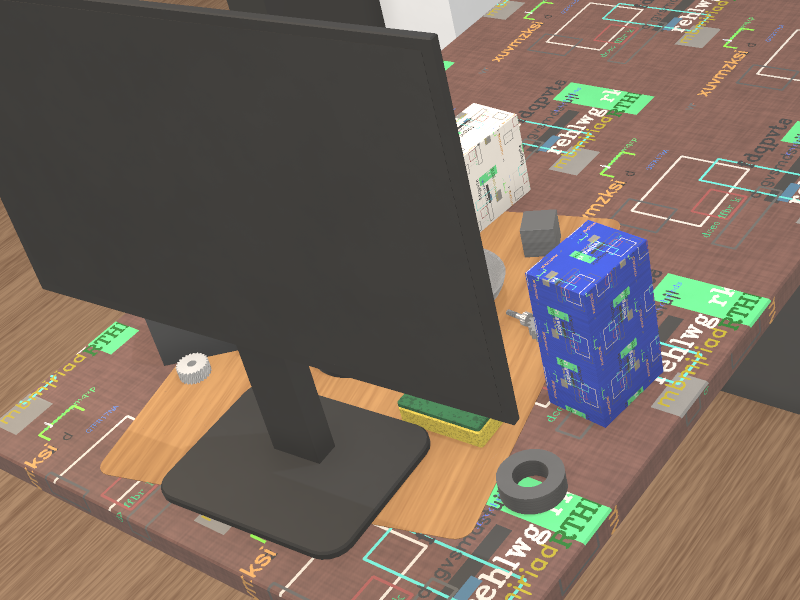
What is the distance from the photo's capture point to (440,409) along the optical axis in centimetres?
125.6

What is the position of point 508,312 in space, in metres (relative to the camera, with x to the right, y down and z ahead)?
(0.109, 0.013, 1.377)

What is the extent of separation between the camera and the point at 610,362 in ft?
3.945

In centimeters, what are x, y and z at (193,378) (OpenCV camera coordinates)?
(-21.2, 8.1, 140.2)

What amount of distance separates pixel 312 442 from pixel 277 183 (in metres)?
0.312

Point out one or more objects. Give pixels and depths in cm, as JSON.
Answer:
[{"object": "block", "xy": [539, 232], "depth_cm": 143.5}]

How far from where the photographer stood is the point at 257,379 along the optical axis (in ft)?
4.026

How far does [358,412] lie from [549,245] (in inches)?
11.53

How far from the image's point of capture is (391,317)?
1040mm

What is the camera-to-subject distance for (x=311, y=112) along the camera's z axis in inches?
37.26

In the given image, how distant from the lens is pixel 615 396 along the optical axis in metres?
1.226

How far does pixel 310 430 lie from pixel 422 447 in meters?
0.103

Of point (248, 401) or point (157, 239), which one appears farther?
point (248, 401)

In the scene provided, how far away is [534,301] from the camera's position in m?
1.196

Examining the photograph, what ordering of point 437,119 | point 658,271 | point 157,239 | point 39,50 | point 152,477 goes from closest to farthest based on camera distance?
1. point 437,119
2. point 39,50
3. point 157,239
4. point 152,477
5. point 658,271

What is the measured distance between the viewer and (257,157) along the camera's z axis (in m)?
1.011

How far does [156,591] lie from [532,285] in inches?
54.65

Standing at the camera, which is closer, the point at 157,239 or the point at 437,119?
the point at 437,119
